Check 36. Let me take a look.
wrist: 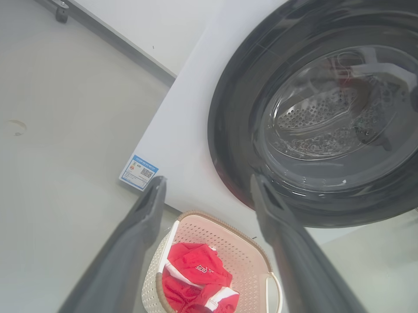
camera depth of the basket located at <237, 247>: 58.2 centimetres.
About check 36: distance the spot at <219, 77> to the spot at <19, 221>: 49.9 centimetres.
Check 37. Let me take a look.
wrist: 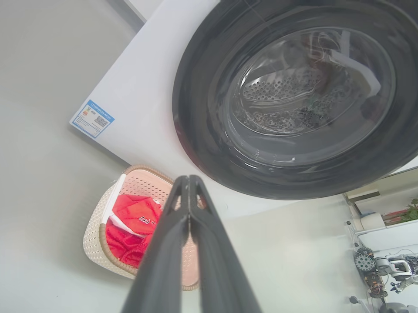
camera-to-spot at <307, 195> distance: 50.1 centimetres.
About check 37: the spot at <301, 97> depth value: 44.3 centimetres.
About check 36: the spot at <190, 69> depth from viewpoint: 37.7 centimetres.
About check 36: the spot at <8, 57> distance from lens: 67.5 centimetres.
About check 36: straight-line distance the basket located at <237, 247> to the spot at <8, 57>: 94.1 centimetres.
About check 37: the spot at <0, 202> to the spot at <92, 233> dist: 19.1 centimetres.
